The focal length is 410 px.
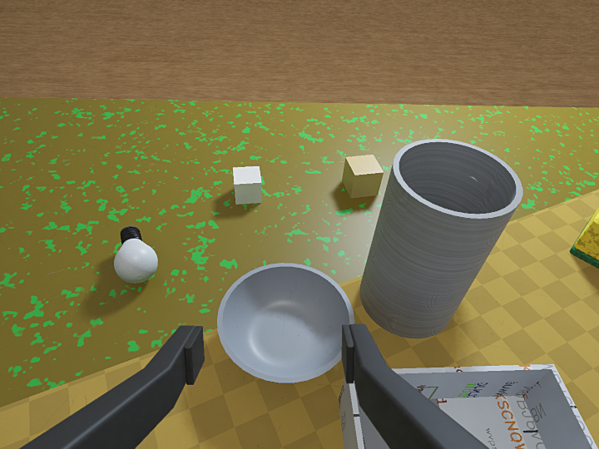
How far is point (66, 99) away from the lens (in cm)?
45.3

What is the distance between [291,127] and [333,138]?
4.7 centimetres

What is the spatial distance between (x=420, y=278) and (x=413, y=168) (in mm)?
65

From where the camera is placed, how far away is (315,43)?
7.030ft

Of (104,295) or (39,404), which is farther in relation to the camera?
(104,295)

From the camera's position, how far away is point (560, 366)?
0.254 metres

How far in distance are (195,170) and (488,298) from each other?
0.268 metres

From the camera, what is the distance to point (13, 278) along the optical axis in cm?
28.1

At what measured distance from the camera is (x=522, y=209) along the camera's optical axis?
362 mm

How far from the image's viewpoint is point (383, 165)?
39.7cm

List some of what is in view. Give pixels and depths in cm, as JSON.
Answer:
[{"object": "cube", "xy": [247, 185], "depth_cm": 33.4}, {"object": "bulb", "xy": [135, 257], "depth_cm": 26.7}, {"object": "mug", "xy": [432, 238], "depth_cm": 19.9}, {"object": "block", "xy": [362, 175], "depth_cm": 34.4}, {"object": "bowl", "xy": [284, 323], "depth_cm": 26.1}]

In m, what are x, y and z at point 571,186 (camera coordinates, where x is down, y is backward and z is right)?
(-0.036, -0.390, 0.262)

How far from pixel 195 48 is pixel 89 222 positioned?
1937 mm

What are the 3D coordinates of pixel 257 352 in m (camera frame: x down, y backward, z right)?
(0.077, -0.245, -0.025)

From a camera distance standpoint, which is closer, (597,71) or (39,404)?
(39,404)

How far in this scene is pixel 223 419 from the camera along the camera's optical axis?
22.1 centimetres

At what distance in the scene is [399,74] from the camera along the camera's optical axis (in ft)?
6.342

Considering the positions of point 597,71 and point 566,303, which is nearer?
point 566,303
